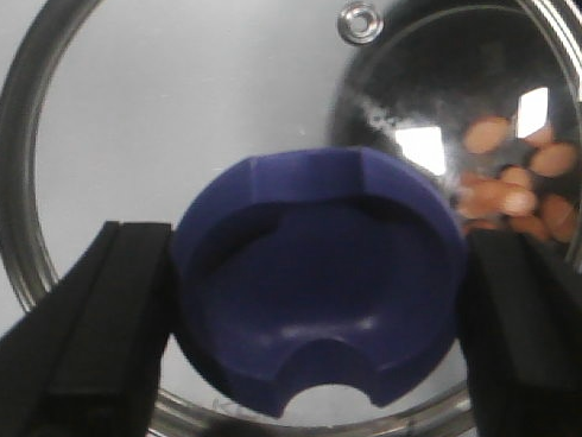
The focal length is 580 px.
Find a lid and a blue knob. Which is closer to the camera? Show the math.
Lid: at (233, 30), depth ≈ 32.7 cm
Blue knob: at (320, 259), depth ≈ 10.1 cm
Depths: 10.1 < 32.7
Answer: blue knob
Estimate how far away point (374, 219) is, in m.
0.100
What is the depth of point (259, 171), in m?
0.094
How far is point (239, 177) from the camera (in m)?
0.095
